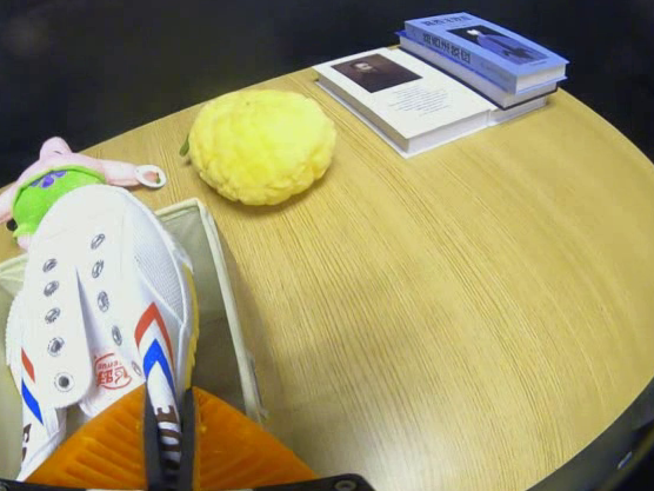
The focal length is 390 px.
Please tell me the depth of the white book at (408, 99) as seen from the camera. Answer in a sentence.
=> The white book at (408, 99) is at a depth of 511 mm.
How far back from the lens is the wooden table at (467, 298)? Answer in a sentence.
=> Measured from the camera, the wooden table at (467, 298) is 350 mm away.
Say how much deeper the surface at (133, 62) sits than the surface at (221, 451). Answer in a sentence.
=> Subtracting the depth of the surface at (221, 451) from that of the surface at (133, 62) gives 471 mm.
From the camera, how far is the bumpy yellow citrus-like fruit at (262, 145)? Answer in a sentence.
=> The photo places the bumpy yellow citrus-like fruit at (262, 145) at a depth of 376 mm.
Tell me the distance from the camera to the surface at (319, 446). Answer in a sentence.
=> The camera is separated from the surface at (319, 446) by 265 mm.
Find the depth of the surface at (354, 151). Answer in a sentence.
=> The depth of the surface at (354, 151) is 506 mm.
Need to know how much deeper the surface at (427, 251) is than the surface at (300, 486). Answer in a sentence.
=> The extra depth of the surface at (427, 251) over the surface at (300, 486) is 315 mm.
